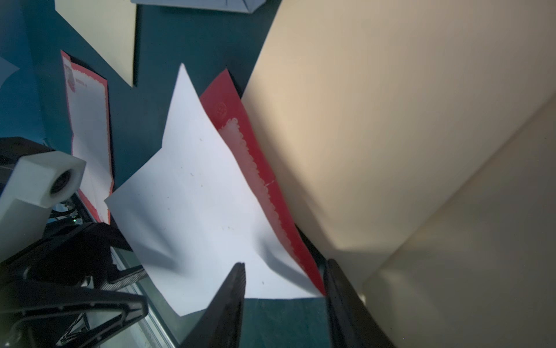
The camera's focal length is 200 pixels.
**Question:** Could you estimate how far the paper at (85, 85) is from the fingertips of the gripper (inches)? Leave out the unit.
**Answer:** 12.7

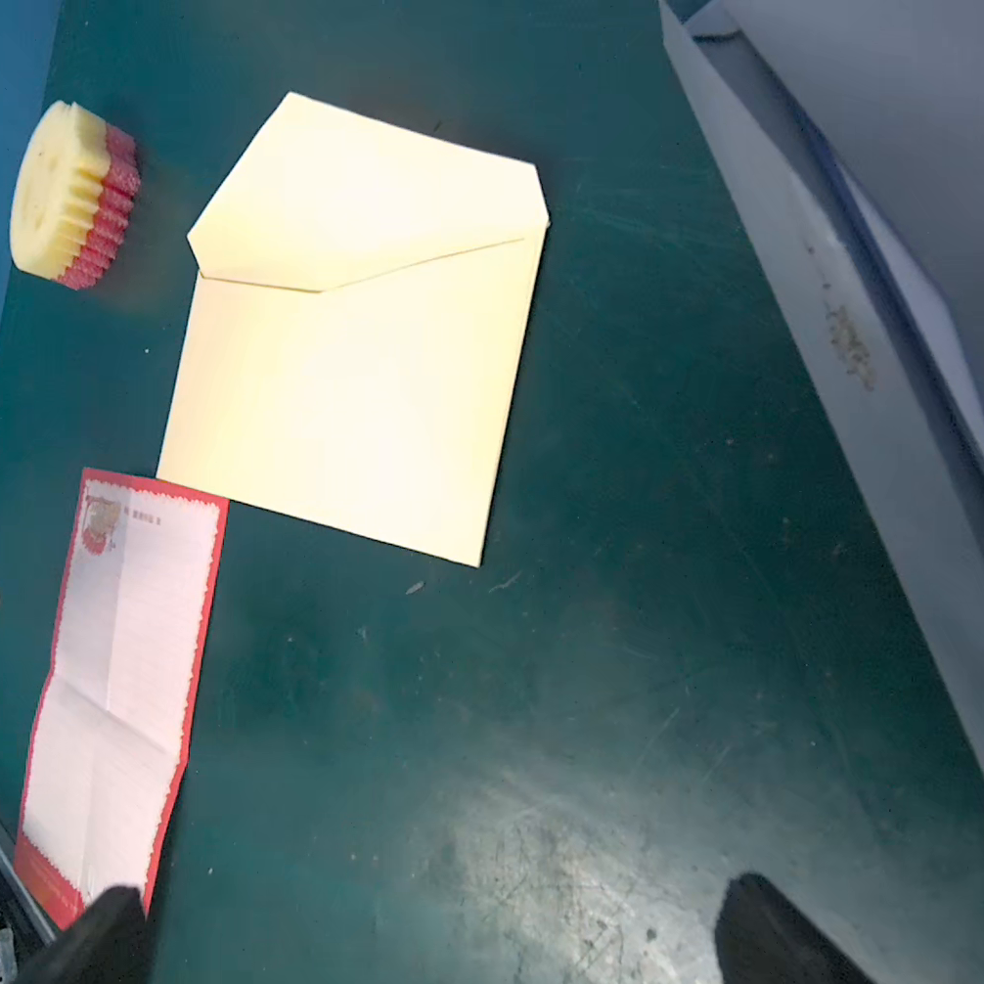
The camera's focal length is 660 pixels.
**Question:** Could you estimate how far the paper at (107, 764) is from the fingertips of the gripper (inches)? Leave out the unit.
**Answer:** 12.8

